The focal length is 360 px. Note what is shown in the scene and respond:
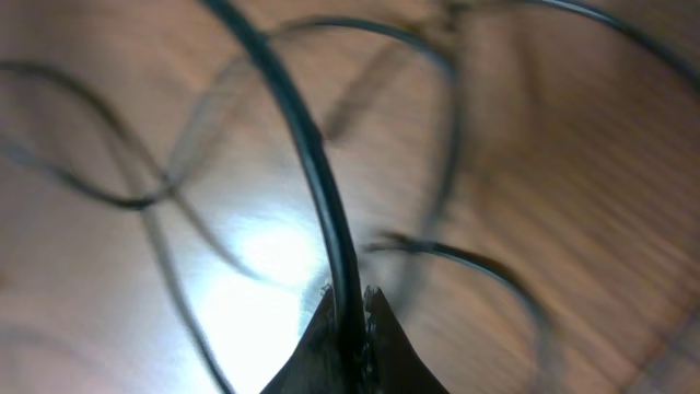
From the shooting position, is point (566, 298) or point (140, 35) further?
point (140, 35)

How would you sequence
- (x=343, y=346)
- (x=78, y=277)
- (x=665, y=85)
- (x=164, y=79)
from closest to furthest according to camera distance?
(x=343, y=346) < (x=665, y=85) < (x=164, y=79) < (x=78, y=277)

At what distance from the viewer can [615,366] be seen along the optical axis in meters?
0.18

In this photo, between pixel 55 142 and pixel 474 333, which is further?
pixel 55 142

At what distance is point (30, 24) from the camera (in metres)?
0.22

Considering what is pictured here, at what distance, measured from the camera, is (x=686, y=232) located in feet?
0.54

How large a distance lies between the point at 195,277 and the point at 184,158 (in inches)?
2.85

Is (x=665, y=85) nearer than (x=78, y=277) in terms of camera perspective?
Yes

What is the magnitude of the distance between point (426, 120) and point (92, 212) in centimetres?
21.4

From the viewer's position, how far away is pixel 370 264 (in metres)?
0.20

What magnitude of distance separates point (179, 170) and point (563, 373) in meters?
0.24

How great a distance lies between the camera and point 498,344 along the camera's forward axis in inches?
7.32

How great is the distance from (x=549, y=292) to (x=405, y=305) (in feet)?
0.24

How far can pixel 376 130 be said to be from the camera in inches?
7.39

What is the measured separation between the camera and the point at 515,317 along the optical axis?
0.18 m

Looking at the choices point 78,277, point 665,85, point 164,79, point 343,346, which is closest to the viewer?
point 343,346

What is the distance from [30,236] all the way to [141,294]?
0.09 metres

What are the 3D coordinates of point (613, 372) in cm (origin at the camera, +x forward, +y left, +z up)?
(17.7, -13.4, -8.9)

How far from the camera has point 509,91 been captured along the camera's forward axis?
0.17 m

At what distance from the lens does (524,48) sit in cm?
17.1

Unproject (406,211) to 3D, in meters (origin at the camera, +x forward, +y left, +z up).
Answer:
(0.189, -0.032, -0.009)

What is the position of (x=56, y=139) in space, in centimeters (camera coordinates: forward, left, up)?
(22.5, 18.6, 3.6)

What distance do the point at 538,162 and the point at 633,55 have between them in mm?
63
